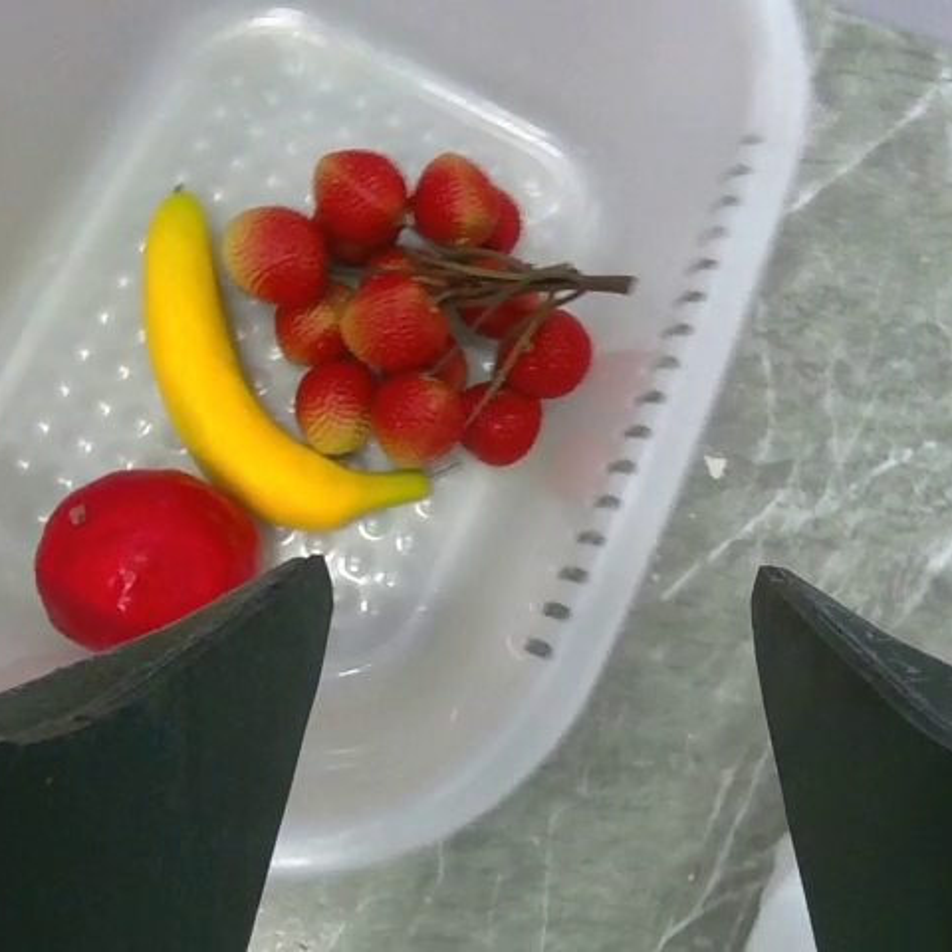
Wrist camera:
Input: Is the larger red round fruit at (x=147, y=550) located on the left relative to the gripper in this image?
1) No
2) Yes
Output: 2) Yes
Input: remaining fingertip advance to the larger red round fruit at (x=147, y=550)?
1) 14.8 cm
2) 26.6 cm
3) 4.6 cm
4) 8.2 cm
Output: 4) 8.2 cm
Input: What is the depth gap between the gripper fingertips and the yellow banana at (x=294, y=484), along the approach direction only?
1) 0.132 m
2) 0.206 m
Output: 1) 0.132 m
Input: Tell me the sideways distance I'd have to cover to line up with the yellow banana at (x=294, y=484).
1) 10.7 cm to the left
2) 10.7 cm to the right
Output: 1) 10.7 cm to the left
